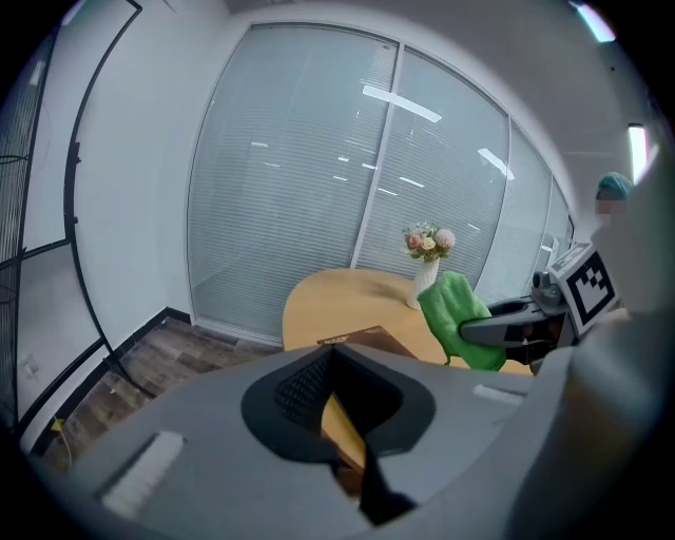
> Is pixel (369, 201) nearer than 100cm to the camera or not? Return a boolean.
True
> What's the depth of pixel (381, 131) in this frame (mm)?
Approximately 699mm
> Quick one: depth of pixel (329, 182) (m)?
Approximately 0.777m
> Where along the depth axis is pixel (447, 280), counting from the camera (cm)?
Approximately 18.1cm
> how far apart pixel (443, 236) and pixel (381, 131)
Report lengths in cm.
Approximately 71.7cm
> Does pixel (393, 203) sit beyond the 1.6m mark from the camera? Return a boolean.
False
